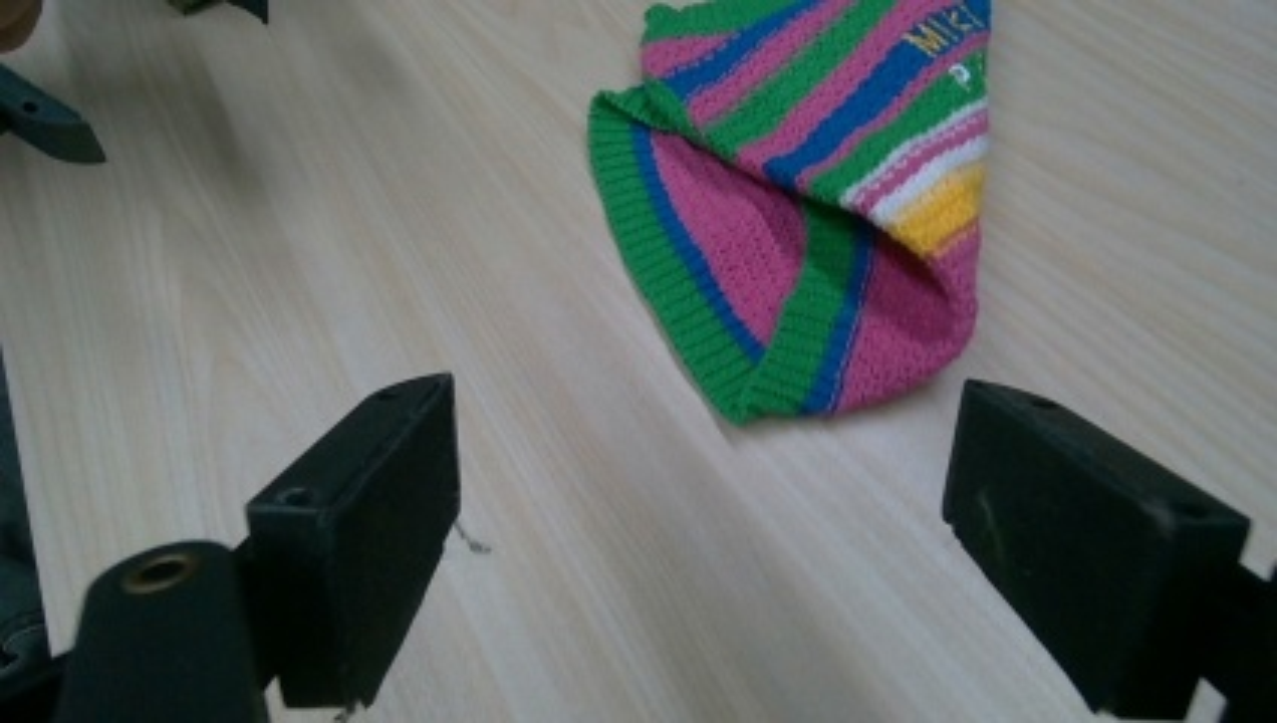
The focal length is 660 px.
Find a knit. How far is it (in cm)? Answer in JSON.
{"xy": [787, 155], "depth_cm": 21.7}
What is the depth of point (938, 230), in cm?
18.3
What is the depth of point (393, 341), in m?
0.22
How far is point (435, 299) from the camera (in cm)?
23.0
